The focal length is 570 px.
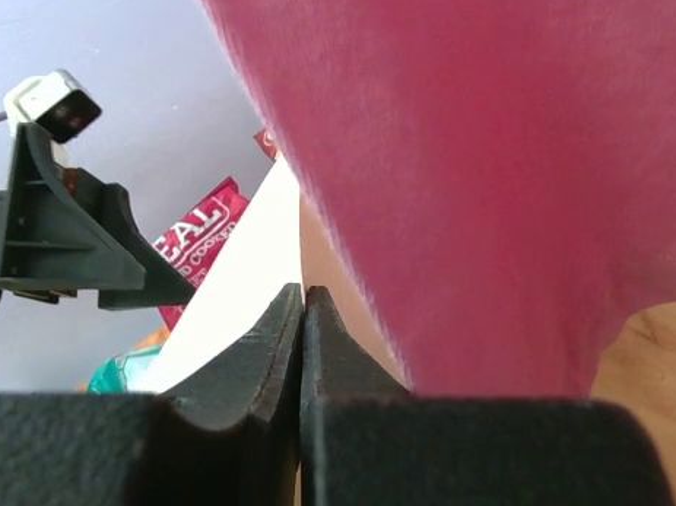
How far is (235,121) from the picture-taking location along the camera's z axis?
2.426 feet

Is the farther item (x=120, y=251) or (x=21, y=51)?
(x=21, y=51)

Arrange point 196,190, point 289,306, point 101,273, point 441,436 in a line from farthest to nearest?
point 196,190 → point 101,273 → point 289,306 → point 441,436

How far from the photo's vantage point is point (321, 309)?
0.399ft

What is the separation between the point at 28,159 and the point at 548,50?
325mm

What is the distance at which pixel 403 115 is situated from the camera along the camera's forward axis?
0.089 meters

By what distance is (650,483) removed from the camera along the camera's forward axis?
0.104 ft

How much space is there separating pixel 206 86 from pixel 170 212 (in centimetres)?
17.4

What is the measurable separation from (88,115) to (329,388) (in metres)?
0.396

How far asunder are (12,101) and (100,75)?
12.78 inches

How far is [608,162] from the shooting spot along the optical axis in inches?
4.90

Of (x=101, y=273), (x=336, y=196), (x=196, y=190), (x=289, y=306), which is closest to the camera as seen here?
(x=336, y=196)

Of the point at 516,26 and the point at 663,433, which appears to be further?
the point at 663,433

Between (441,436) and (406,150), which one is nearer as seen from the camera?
(441,436)

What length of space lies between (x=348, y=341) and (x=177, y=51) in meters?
0.675

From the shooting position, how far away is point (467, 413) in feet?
0.110

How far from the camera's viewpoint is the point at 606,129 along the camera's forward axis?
0.390 ft

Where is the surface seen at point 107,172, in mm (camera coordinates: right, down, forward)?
(-297, -103, 720)

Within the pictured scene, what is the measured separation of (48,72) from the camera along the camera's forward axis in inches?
25.92

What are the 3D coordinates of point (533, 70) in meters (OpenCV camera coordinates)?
(0.039, -0.036, 0.110)

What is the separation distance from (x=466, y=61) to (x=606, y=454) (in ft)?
0.266

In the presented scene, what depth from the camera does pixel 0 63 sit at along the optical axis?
2.103 feet

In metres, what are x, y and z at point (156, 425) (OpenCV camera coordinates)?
(-0.011, 0.010, 0.034)
